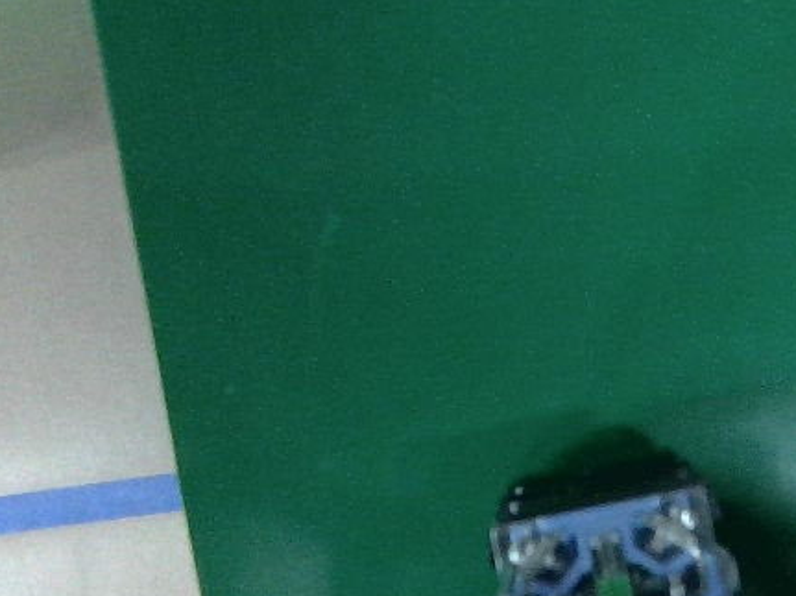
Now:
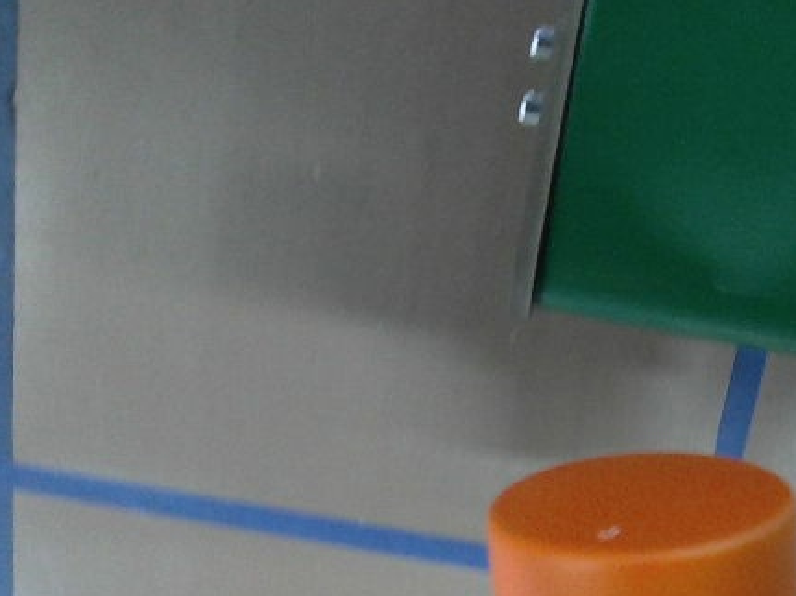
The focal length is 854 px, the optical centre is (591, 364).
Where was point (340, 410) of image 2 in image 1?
out of view
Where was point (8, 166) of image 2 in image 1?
out of view
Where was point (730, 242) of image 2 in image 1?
out of view
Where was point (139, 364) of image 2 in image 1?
out of view
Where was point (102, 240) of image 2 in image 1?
out of view
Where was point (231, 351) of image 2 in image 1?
out of view
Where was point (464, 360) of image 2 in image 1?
out of view
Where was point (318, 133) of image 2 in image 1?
out of view
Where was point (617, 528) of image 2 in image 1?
out of view
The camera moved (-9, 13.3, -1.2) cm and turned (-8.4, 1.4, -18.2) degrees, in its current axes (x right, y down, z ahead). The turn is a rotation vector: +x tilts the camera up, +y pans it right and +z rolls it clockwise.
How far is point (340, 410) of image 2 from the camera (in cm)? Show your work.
In image 1: out of view, so can't triangulate
Depth by eye ≈ 27.9 cm
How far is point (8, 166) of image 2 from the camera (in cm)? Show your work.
In image 1: out of view, so can't triangulate
Depth by eye ≈ 26.0 cm
